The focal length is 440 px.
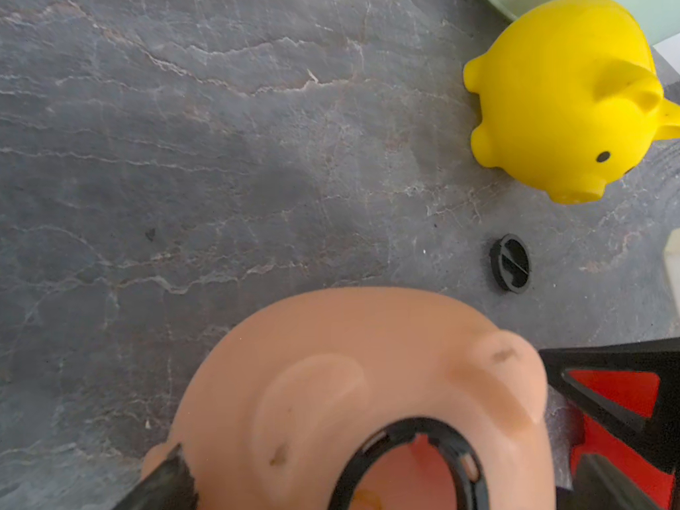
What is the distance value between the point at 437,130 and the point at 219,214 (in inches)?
6.00

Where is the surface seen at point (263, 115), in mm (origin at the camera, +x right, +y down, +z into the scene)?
(-34, -60, 204)

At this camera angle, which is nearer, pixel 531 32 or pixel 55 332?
pixel 55 332

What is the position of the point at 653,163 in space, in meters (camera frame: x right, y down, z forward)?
(0.374, -0.102, 0.490)

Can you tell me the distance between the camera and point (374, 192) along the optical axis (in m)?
0.235

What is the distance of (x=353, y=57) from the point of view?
9.50 inches

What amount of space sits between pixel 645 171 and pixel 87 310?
21.29 inches

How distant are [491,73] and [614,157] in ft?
0.294

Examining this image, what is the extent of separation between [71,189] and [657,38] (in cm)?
42.3

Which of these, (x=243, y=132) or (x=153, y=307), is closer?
(x=153, y=307)

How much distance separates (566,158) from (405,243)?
10.4 cm

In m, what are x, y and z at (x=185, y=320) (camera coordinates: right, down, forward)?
(-0.056, 0.022, 0.175)

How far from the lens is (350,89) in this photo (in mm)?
236

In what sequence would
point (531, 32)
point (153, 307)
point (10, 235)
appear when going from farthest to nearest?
point (531, 32), point (153, 307), point (10, 235)

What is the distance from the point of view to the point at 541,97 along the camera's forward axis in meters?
0.239

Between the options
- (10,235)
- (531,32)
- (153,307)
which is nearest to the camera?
(10,235)

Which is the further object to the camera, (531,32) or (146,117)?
(531,32)

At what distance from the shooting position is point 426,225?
0.837 feet

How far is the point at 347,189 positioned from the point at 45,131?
0.123 meters

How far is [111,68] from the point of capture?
17.1 centimetres

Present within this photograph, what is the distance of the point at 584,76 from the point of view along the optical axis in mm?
223

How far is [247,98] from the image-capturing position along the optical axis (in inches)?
7.92

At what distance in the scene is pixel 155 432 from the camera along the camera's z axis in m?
0.165
